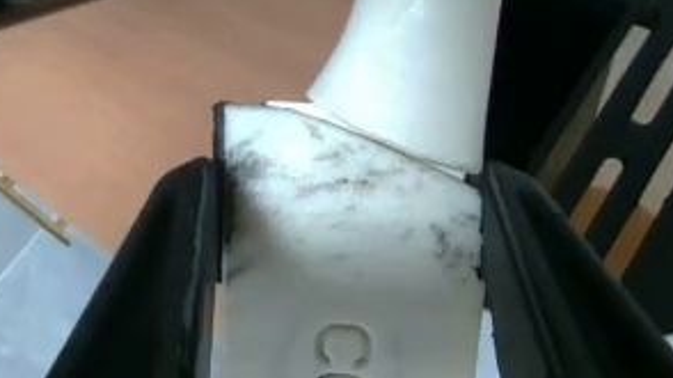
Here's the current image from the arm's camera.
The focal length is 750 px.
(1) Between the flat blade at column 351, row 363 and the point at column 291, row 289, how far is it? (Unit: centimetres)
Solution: The distance is about 1.7 centimetres.
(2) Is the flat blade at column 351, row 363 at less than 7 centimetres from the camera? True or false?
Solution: false
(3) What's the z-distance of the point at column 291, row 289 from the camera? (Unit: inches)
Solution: It's roughly 5.1 inches from the lens.
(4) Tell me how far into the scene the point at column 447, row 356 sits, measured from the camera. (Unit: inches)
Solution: Close to 5.2 inches.
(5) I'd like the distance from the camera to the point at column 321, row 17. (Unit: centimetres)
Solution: It's 57.2 centimetres away.
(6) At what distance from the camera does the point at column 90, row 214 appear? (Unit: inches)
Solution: It's about 20.5 inches away.
